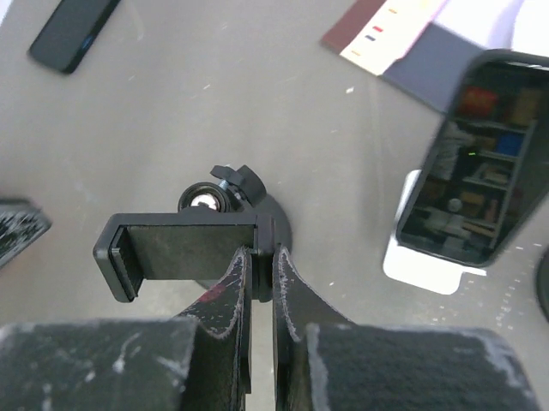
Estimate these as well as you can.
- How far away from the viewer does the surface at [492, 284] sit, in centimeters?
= 30.3
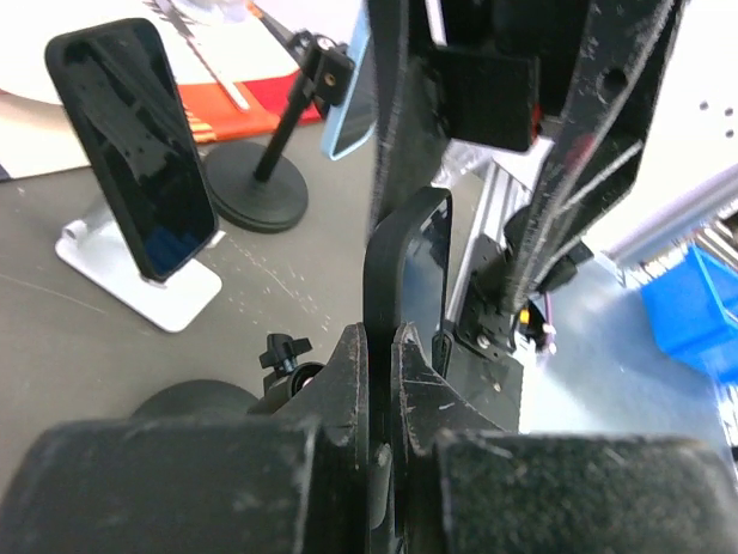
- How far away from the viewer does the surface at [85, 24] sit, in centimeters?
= 46.2
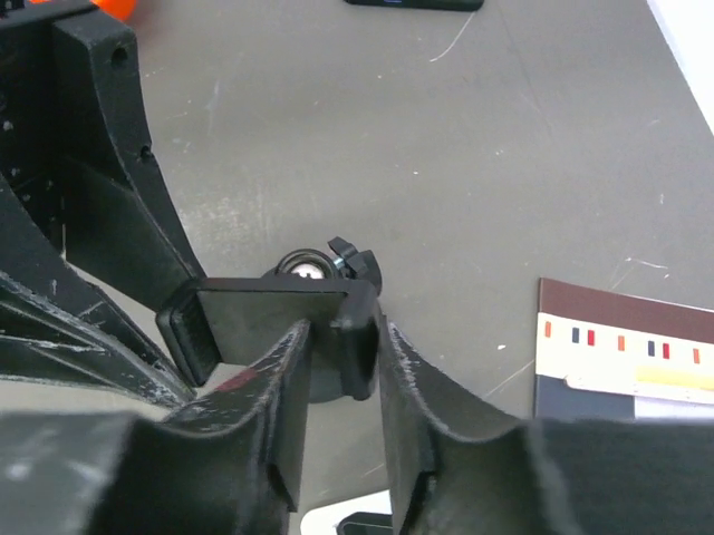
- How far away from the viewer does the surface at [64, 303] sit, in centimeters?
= 12.3
